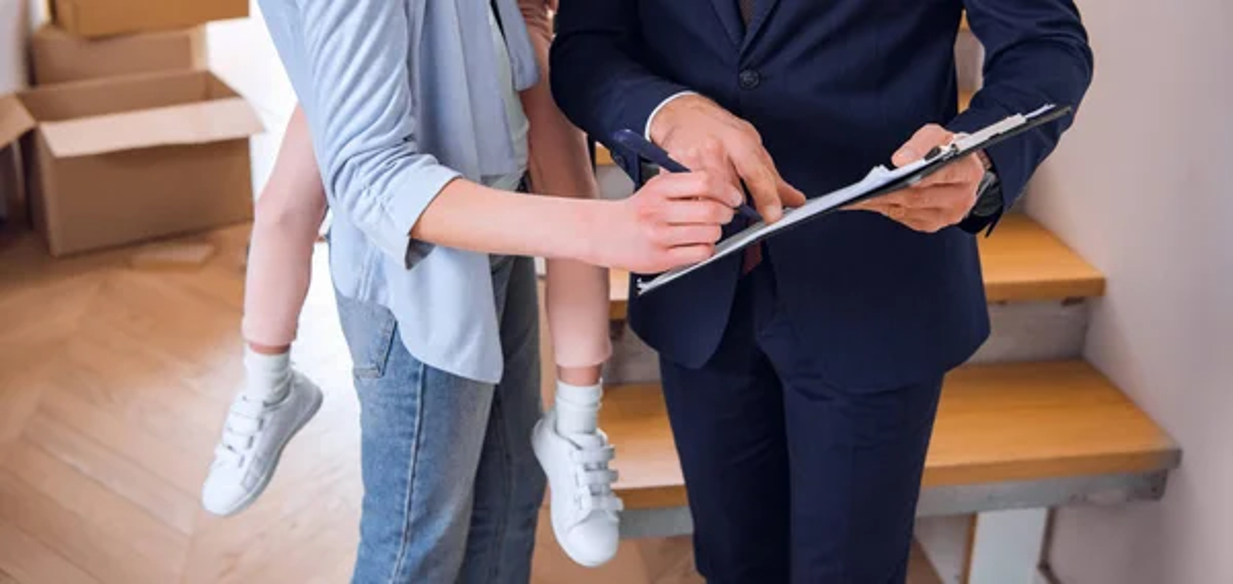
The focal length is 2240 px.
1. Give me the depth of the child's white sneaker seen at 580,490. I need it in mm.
1896 mm
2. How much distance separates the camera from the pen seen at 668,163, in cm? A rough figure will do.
165 cm
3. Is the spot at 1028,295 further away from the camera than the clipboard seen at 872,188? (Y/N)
Y
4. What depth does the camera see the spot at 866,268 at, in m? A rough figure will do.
1.82 m
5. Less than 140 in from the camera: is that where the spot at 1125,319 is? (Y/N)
Y
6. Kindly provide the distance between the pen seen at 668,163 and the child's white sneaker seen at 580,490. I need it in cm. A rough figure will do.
37 cm
